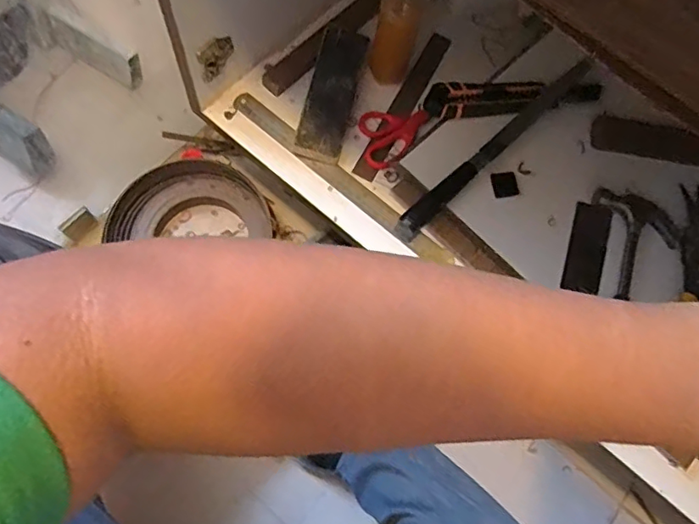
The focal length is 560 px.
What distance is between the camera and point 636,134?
0.69 m

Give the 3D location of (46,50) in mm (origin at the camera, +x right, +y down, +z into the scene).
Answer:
(-489, -341, 899)

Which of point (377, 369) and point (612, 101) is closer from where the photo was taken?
point (377, 369)

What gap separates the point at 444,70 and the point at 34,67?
650 millimetres

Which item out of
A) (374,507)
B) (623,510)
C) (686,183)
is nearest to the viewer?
(374,507)

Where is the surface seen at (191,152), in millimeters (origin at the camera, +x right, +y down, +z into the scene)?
(-242, -168, 855)

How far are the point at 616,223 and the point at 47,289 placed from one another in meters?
0.62

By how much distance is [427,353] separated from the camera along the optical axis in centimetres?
20.1

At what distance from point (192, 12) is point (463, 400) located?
53.8cm

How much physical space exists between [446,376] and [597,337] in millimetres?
60

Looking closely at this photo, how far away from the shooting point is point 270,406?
19.4 centimetres

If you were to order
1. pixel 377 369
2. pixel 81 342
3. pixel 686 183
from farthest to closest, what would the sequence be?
pixel 686 183, pixel 377 369, pixel 81 342

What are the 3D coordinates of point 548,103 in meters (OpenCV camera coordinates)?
(0.243, -0.193, 0.681)

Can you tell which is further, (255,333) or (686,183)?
(686,183)

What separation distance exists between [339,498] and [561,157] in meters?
0.51

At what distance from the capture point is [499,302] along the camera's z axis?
21.0 cm

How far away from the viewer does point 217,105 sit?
72.0cm

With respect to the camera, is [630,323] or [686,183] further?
[686,183]

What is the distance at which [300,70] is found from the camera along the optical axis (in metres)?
0.73

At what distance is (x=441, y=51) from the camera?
0.78m

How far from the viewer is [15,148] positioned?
31.44 inches

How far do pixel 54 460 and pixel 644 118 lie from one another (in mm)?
731

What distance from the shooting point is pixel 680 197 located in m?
0.66
